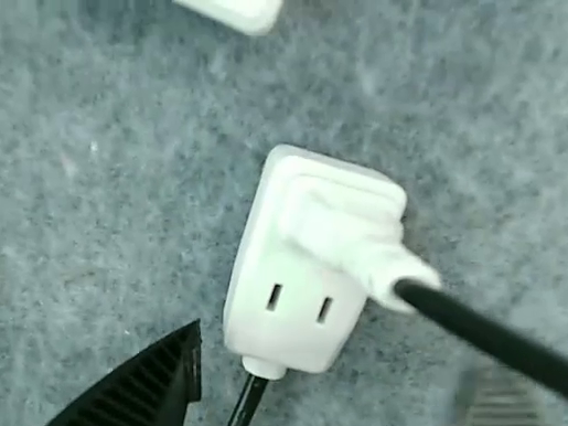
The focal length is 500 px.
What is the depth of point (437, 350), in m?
0.14
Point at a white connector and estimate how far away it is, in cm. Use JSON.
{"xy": [311, 281], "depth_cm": 10.5}
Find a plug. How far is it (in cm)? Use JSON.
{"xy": [253, 17], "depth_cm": 8.6}
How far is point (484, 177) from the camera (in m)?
0.12
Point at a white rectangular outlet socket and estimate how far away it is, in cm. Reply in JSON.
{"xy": [299, 330], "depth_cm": 11.1}
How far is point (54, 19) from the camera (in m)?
0.11
